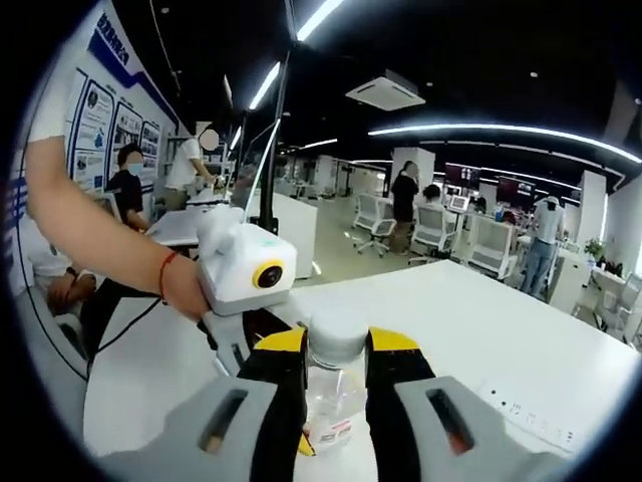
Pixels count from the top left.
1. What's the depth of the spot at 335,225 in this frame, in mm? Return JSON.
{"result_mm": 4209}
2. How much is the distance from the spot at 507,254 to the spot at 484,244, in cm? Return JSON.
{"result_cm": 31.8}
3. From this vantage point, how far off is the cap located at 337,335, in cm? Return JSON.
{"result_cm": 10.1}
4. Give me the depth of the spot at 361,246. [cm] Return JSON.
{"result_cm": 321.7}
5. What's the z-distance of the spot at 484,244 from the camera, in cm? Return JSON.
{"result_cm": 190.8}
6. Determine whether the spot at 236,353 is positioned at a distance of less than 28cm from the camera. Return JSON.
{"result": true}
